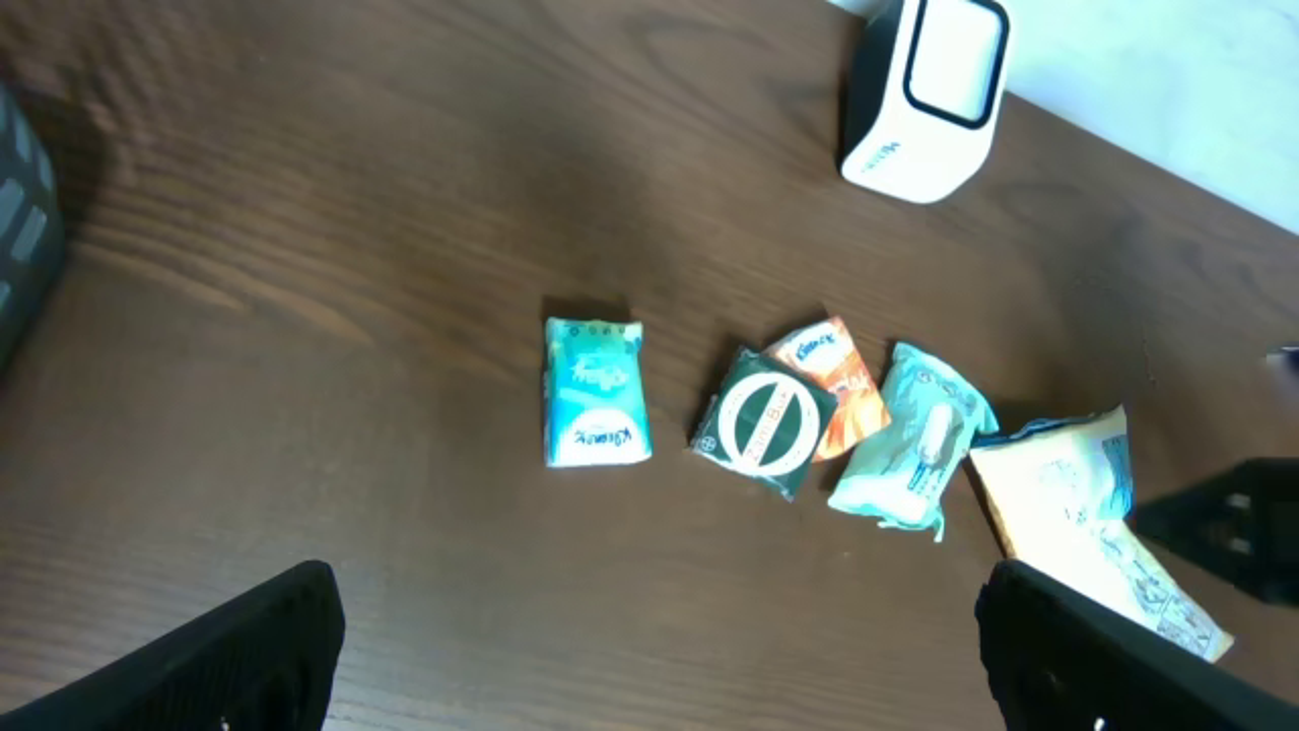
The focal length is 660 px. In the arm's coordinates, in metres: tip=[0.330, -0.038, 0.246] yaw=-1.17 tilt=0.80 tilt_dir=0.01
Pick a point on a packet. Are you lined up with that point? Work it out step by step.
Packet: pixel (904, 459)
Going straight down, the gripper lands at: (462, 561)
Error right in the picture ≈ 0.240 m
Error up in the picture ≈ 0.059 m
Picture right, in the arm's axes = (cos(yaw), sin(yaw)) = (cos(-1.17), sin(-1.17)) = (0.390, -0.921)
Picture up, in the arm's axes = (-sin(yaw), cos(yaw)) = (0.921, 0.390)
Move = error right * picture right + error up * picture up = 0.240 * (0.390, -0.921) + 0.059 * (0.921, 0.390) = (0.148, -0.198) m
Goal = tip + move = (0.330, -0.038) + (0.148, -0.198) = (0.478, -0.236) m
Length of the move = sqrt(0.148^2 + (-0.198)^2) = 0.247 m
Lined up (within 0.02 m)? 0.247 >= 0.02, so no
